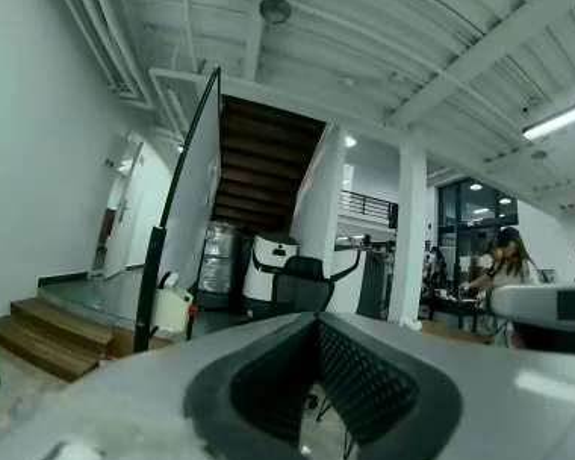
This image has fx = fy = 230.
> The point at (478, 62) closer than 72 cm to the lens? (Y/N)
N
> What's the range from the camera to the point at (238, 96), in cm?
210.8 cm
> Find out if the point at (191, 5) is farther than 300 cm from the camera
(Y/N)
N
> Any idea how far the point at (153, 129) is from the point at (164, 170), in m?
1.034 m
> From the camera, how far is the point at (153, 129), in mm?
3210 mm
